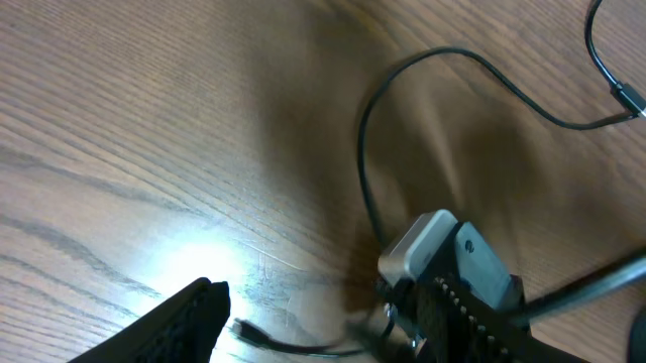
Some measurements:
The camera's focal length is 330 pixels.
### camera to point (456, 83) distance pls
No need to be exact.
28 centimetres

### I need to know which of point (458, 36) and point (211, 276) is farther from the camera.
Point (458, 36)

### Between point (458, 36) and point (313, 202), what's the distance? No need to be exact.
19 centimetres

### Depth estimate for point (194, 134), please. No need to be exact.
24 centimetres

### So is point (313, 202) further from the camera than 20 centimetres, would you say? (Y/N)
Y

